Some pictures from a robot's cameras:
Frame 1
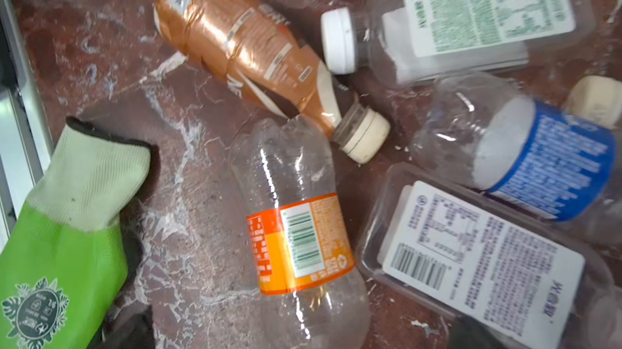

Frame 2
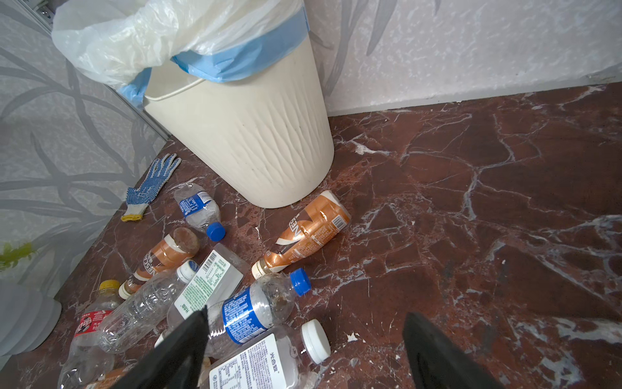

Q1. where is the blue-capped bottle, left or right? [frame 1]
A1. right

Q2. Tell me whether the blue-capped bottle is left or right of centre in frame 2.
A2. left

